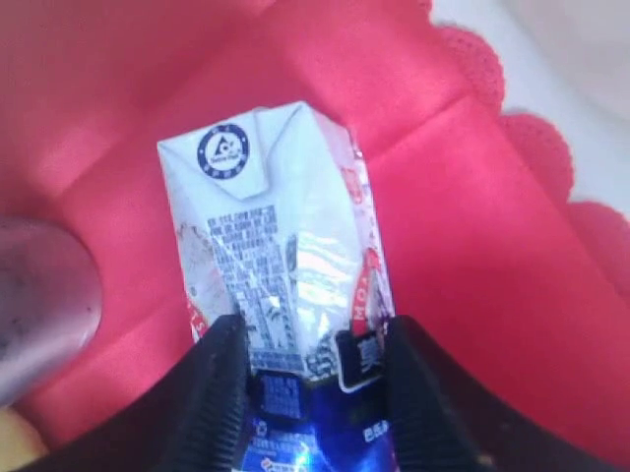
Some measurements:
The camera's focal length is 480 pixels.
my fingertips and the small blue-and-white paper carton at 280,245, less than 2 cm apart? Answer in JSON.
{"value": false}
